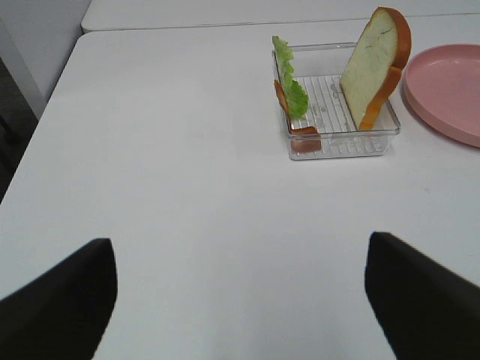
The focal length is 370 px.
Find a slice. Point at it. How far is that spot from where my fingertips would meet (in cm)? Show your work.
Where the fingertips would meet: pixel (238, 260), depth: about 12.1 cm
Slice: pixel (372, 74), depth: about 46.5 cm
Ahead = object depth - fingertip depth = 46.5 - 12.1 = 34.4 cm
Right of the fingertips: about 16.7 cm
Down from the fingertips: about -14.3 cm
Distance = sqrt(ahead^2 + right^2 + down^2) = sqrt(34.4^2 + 16.7^2 + (-14.3)^2) = 40.8 cm
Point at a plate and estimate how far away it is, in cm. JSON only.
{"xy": [442, 76], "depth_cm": 56.5}
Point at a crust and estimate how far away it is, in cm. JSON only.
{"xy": [394, 75], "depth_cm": 43.4}
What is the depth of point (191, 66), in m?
0.608
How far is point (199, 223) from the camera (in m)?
0.413
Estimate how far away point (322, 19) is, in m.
0.696
